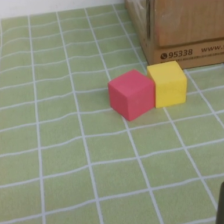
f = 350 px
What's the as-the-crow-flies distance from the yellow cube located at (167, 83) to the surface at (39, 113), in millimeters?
The direct distance between the yellow cube located at (167, 83) and the surface at (39, 113) works out to 155mm.
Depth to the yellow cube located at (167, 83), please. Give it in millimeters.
The depth of the yellow cube located at (167, 83) is 388mm.
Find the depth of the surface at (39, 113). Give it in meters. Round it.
The range from the camera to the surface at (39, 113) is 0.42m.
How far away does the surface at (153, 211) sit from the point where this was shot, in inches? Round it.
Looking through the camera, the surface at (153, 211) is about 12in away.
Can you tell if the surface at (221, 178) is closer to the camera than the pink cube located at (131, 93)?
yes
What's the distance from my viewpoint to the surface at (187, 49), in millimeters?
Looking through the camera, the surface at (187, 49) is about 436mm away.
